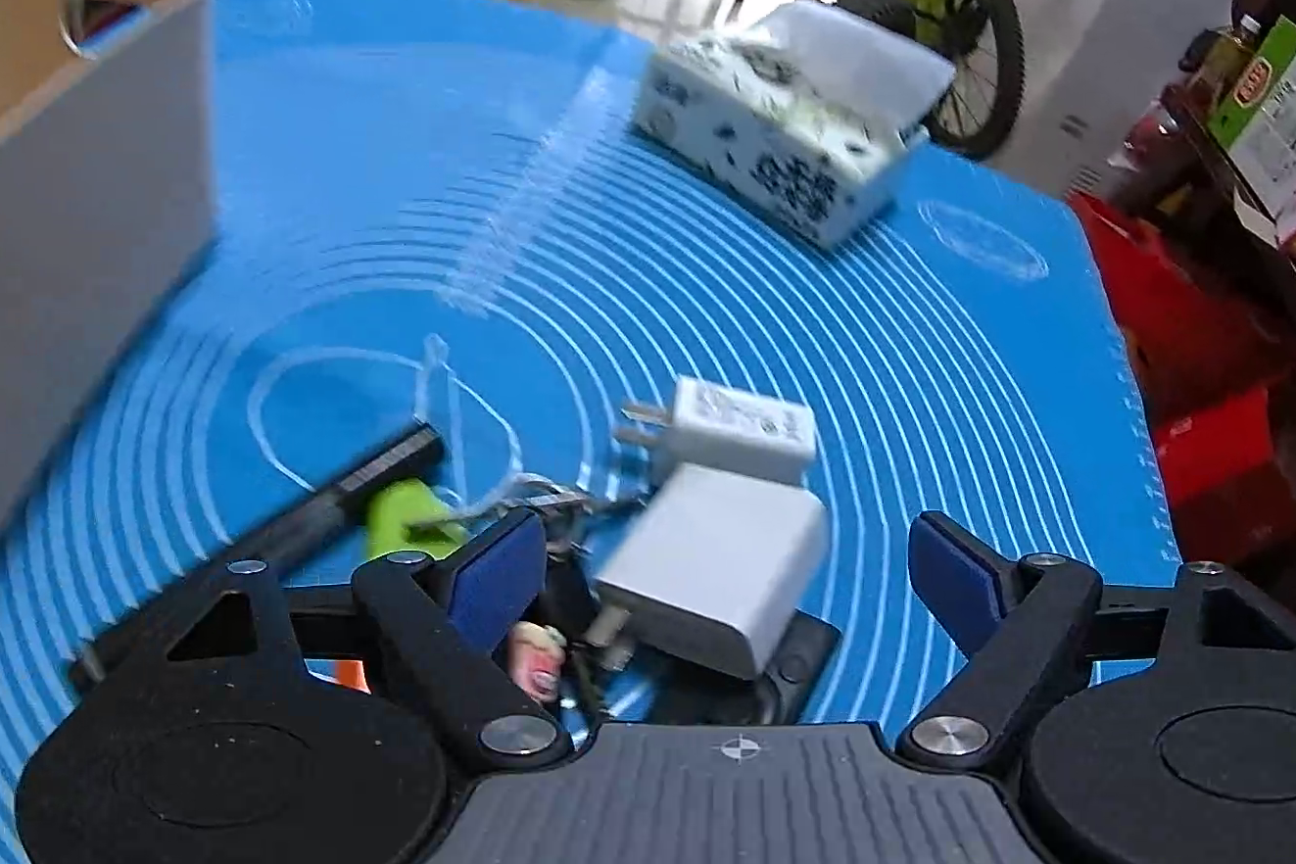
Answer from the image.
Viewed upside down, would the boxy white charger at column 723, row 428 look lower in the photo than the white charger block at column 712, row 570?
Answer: yes
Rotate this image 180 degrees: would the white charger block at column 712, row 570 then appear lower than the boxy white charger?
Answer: no
